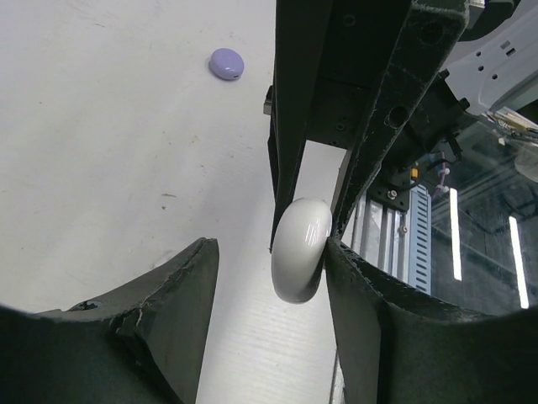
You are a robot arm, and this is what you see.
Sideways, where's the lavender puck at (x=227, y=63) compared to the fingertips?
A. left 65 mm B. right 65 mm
A. left 65 mm
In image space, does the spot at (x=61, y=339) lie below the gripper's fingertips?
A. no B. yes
B. yes
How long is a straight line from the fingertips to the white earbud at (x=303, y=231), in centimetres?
1.7 cm
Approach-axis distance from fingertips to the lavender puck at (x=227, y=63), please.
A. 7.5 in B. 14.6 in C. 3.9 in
B. 14.6 in
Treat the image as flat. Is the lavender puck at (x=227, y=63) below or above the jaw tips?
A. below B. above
B. above
